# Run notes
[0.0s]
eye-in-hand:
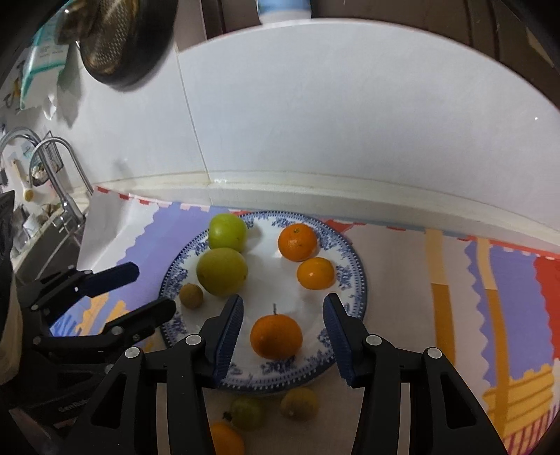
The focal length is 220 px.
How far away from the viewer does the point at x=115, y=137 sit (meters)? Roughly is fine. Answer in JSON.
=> {"answer_m": 0.29}
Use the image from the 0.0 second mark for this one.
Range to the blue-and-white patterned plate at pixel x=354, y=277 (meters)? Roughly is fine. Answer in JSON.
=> {"answer_m": 0.20}
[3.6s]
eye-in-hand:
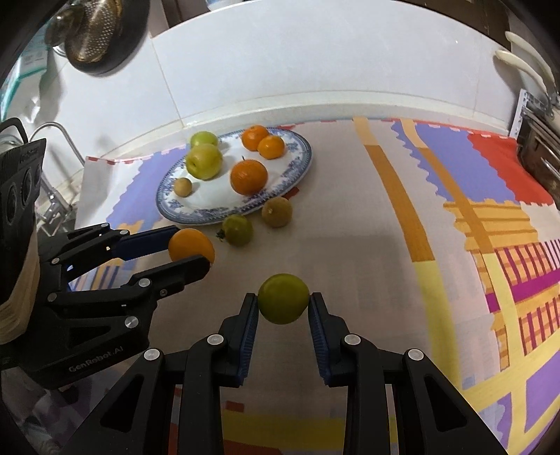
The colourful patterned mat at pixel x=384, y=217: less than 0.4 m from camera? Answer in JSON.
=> {"answer": true}
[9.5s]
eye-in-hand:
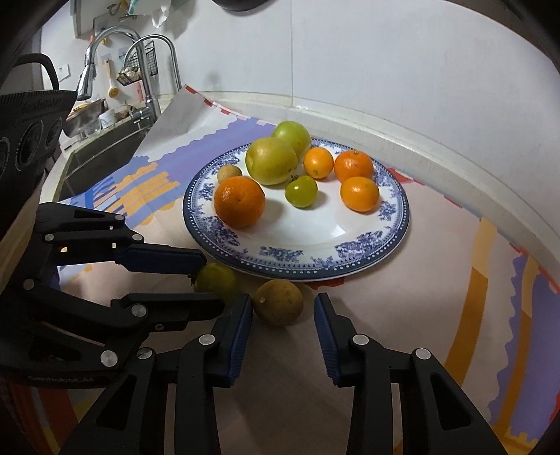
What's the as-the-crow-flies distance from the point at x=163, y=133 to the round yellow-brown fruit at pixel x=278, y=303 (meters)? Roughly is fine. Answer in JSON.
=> {"answer_m": 0.42}
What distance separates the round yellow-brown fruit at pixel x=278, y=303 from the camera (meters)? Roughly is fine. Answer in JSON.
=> {"answer_m": 0.11}
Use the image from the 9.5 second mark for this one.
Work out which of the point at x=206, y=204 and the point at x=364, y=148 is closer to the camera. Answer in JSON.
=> {"answer": "point at x=206, y=204"}
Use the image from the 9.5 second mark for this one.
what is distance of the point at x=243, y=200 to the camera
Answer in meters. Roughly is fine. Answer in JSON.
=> {"answer_m": 0.15}
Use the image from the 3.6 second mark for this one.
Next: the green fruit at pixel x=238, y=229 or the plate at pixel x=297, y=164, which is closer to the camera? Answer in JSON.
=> {"answer": "green fruit"}
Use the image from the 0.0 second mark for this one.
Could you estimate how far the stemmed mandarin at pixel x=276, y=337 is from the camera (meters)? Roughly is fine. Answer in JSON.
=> {"answer_m": 0.15}
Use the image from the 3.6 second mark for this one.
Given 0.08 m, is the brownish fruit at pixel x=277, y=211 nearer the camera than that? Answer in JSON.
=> {"answer": false}
